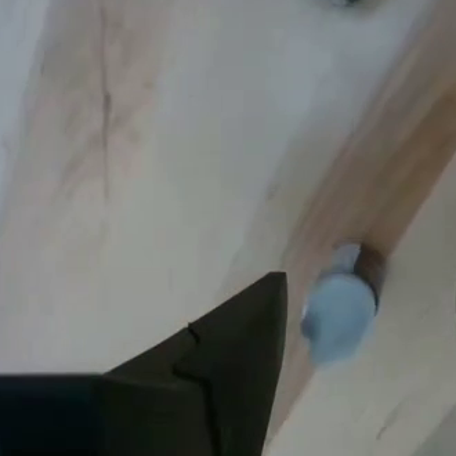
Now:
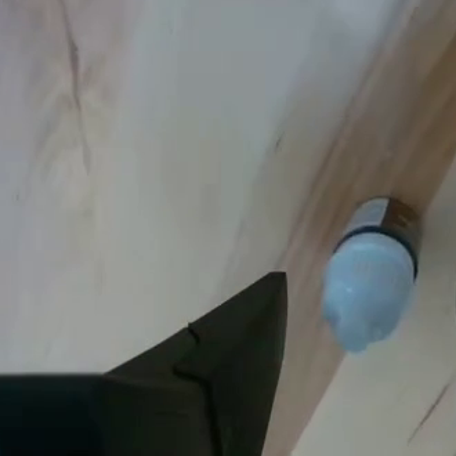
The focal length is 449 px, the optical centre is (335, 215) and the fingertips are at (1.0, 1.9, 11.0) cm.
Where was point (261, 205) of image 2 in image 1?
[255, 237]
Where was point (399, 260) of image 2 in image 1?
[365, 296]
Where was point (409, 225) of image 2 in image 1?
[377, 268]
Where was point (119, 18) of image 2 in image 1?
[150, 80]
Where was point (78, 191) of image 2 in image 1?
[95, 213]
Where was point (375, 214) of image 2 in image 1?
[349, 257]
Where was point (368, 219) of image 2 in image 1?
[343, 260]
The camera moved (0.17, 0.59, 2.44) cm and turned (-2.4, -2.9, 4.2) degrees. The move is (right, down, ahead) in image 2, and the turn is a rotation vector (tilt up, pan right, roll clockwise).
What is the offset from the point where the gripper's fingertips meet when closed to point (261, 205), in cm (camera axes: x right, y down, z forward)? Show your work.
In image 1: (255, 237)
Lens distortion: small
Without the rotation = (255, 237) rotated by (2.4, 2.9, -4.2) degrees = (279, 223)
Disparity in x = 279 − 261 = 18 px
Pixels from centre = 279 − 335 = -56 px
Depth = (focal length × move right − pixels from centre × move ahead) / disparity = (449 × 0.17 − (-56) × 2.44) / 18 = (76.33 − (-136.64)) / 18 = 212.97 / 18 = 11.8 cm
Right of the camera = (x − centre x) × depth / focal length = (261 − 335) × 11.8 / 449 = -1.9 cm
Down from the camera = (y − centre y) × depth / focal length = (205 − 215) × 11.8 / 449 = -0.3 cm
Offset = (right, down, depth) − fingertips = (-1.9, -0.3, 11.8) − (1.0, 1.9, 11.0) = (-2.9, -2.2, 0.8) cm
If I closed now, would that point be between the fingertips? no
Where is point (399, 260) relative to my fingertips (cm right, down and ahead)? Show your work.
In image 1: (365, 296)
Lens distortion: small
Without the rotation = (365, 296) rotated by (2.4, 2.9, -4.2) degrees = (393, 274)
Disparity in y = 274 − 260 = 14 px
Pixels from centre = 274 − 215 = 59 px
Depth = (focal length × move down − pixels from centre × move ahead) / disparity = (449 × 0.59 − 59 × 2.44) / 14 = (264.91 − 143.96) / 14 = 120.95 / 14 = 8.6 cm
Right of the camera = (x − centre x) × depth / focal length = (399 − 335) × 8.6 / 449 = 1.2 cm
Down from the camera = (y − centre y) × depth / focal length = (260 − 215) × 8.6 / 449 = 0.9 cm
Offset = (right, down, depth) − fingertips = (1.2, 0.9, 8.6) − (1.0, 1.9, 11.0) = (0.2, -1.0, -2.4) cm
If I closed now, would that point be between the fingertips? maybe
